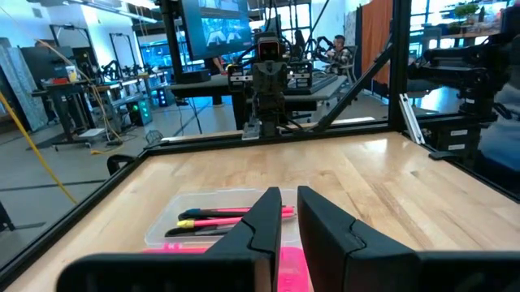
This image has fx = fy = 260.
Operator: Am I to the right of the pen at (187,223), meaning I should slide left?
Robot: Yes.
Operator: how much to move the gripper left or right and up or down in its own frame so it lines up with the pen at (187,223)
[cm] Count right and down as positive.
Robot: [-12.3, 18.4]
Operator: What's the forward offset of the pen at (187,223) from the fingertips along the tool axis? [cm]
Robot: 23.5
